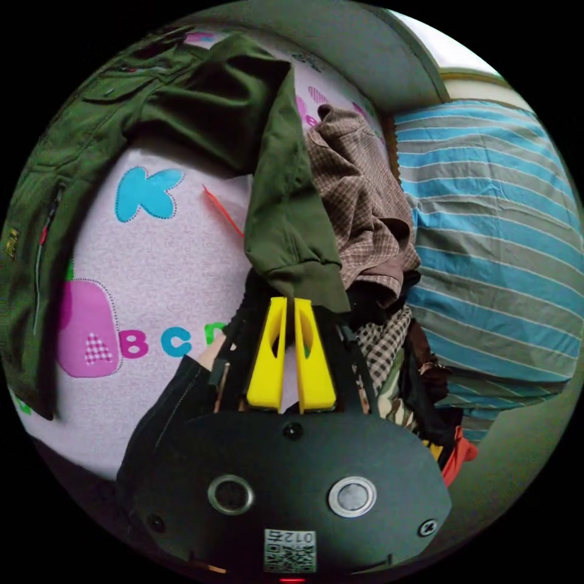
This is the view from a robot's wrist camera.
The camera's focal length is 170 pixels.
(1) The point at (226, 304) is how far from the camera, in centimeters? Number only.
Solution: 23.2
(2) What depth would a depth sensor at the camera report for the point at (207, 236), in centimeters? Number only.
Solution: 20.3
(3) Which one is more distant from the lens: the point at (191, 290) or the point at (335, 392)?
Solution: point at (191, 290)
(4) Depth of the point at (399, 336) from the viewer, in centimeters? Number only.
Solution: 38.3
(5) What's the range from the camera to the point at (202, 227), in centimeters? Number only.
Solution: 19.7
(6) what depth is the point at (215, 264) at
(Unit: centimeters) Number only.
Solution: 21.6
